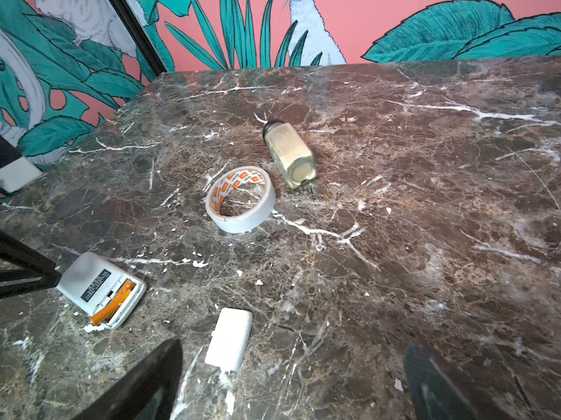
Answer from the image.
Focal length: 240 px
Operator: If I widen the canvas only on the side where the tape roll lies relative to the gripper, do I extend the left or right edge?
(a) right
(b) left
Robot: (b) left
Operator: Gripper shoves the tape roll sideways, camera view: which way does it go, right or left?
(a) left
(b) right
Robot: (a) left
